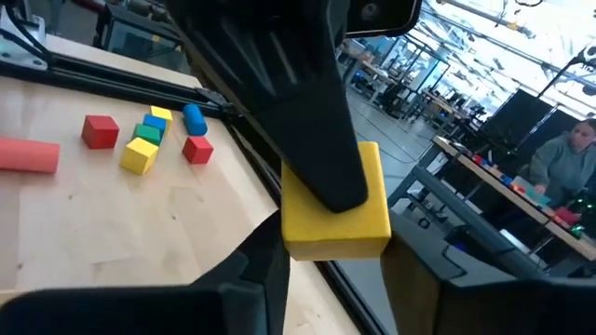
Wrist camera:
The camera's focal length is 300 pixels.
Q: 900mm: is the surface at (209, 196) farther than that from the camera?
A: No
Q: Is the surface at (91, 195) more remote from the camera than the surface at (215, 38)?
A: Yes
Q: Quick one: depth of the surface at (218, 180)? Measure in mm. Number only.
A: 451
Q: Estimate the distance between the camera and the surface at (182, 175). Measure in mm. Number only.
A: 417
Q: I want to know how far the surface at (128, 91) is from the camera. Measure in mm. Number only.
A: 482
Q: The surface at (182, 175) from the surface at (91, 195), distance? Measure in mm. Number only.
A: 119
